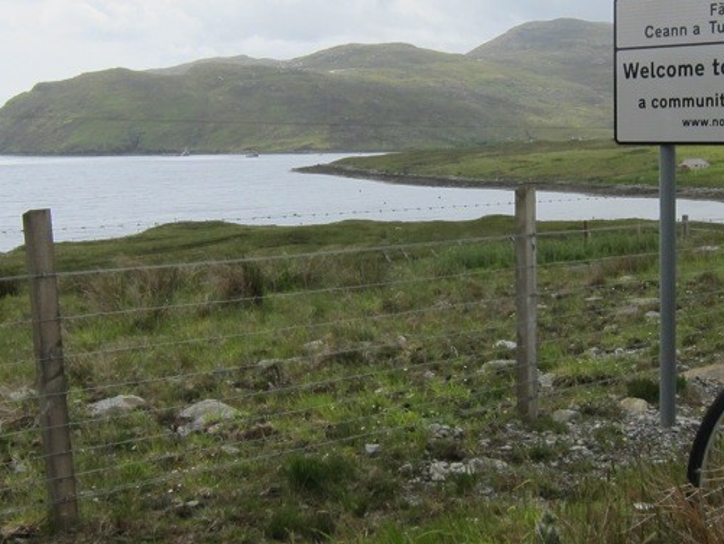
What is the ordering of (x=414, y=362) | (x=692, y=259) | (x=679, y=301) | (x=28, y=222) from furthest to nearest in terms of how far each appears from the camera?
1. (x=692, y=259)
2. (x=679, y=301)
3. (x=414, y=362)
4. (x=28, y=222)

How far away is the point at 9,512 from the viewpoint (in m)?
6.03

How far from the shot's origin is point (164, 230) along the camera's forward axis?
3484 cm

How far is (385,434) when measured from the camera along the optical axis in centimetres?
723

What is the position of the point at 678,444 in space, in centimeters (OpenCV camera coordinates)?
(200, 109, 634)

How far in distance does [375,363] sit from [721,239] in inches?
578

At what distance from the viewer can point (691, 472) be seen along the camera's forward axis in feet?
13.8

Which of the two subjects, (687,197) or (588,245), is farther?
(687,197)

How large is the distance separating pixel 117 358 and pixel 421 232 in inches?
786

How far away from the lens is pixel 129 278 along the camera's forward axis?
16689 millimetres

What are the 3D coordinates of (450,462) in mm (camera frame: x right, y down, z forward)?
(581, 1232, 6666)

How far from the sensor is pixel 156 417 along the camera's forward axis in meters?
8.15

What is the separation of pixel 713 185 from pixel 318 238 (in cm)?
3993

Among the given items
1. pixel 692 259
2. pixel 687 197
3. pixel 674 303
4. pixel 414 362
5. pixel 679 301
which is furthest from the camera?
pixel 687 197

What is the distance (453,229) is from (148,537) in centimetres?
2651

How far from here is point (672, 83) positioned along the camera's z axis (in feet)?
21.2

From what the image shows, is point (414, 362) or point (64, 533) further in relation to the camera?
point (414, 362)

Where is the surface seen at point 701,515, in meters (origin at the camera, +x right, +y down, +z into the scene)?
(1.23, 0.88, 3.62)

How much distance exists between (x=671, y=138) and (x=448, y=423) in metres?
2.60

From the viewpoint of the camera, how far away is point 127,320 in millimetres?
13430

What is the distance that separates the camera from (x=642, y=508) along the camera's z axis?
402 cm

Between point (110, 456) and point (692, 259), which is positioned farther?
point (692, 259)

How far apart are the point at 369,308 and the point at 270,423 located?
6.04m
